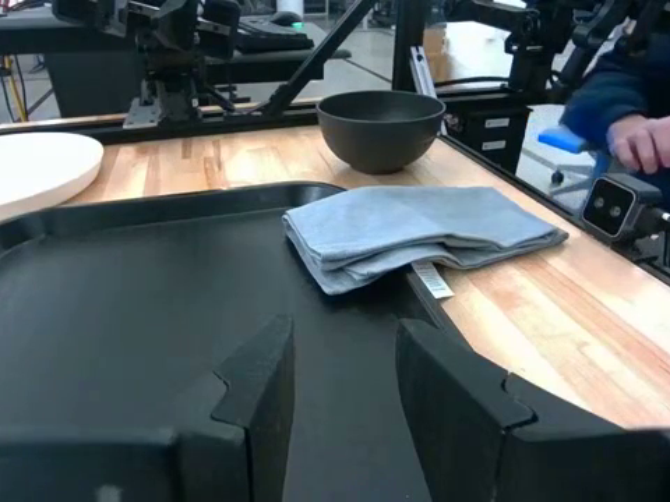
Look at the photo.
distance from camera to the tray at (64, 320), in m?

Looks like 0.308 meters.

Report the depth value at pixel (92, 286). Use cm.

34.3 centimeters from the camera.

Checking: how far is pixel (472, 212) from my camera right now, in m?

Depth: 0.413 meters.

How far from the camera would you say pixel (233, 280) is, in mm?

About 354 millimeters from the camera.

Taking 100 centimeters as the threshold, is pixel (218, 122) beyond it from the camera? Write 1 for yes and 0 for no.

0

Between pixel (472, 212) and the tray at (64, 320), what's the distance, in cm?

Around 34.2 centimeters.

